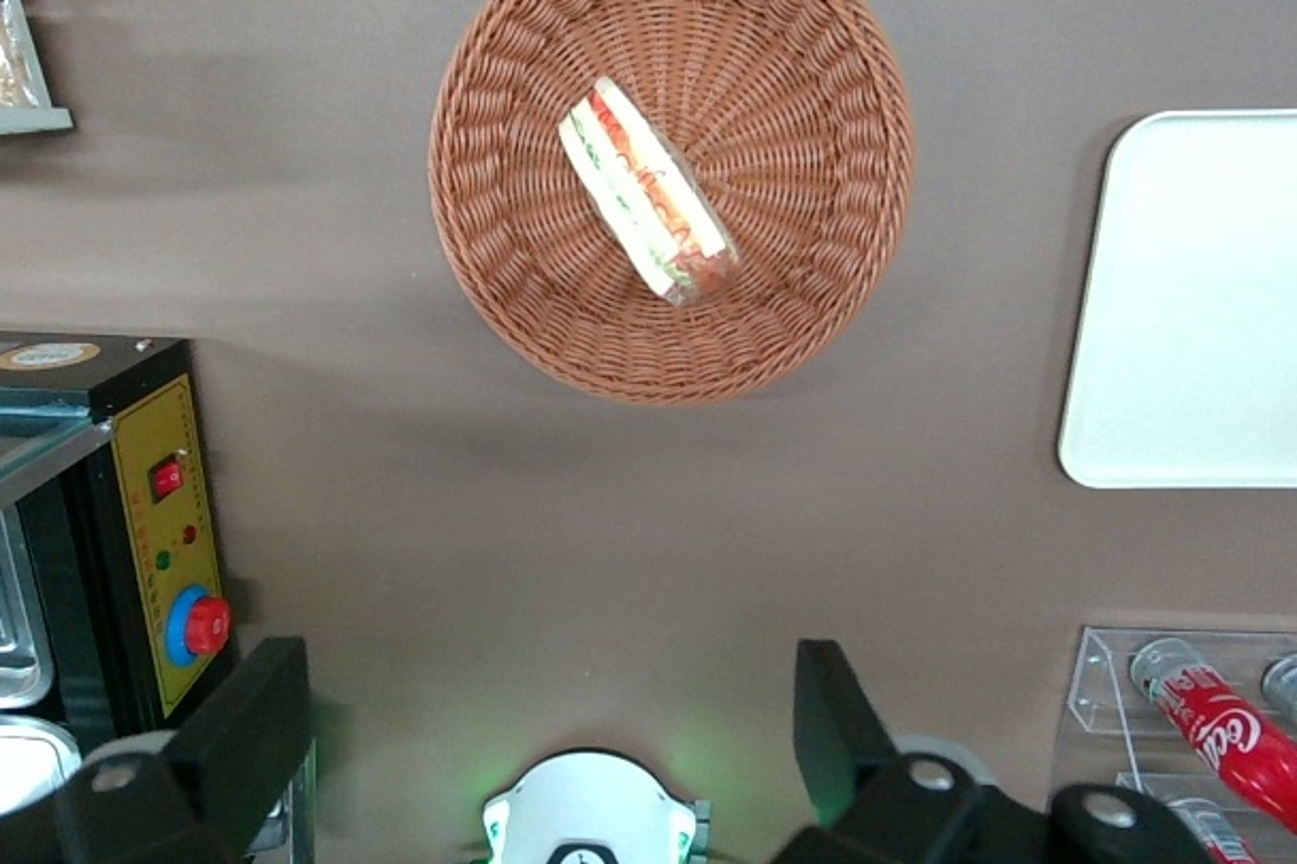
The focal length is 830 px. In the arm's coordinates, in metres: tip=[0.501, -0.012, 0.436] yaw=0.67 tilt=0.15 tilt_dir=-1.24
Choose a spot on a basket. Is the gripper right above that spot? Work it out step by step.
Basket: pixel (811, 163)
Where the gripper would land: (628, 276)
Offset right in the image: about 0.120 m
Offset up in the image: about 0.074 m
Image right, in the arm's axes = (cos(yaw), sin(yaw)) = (cos(0.67), sin(0.67)) = (0.784, 0.621)
Image up, in the arm's axes = (-sin(yaw), cos(yaw)) = (-0.621, 0.784)
Move = offset right * image right + offset up * image up = 0.120 * (0.784, 0.621) + 0.074 * (-0.621, 0.784) = (0.048, 0.133) m
New position = tip + move = (0.501, -0.012) + (0.048, 0.133) = (0.549, 0.121) m
Length of the move = sqrt(0.048^2 + 0.133^2) = 0.141 m
Lined up (within 0.02 m)? 0.141 >= 0.02, so no
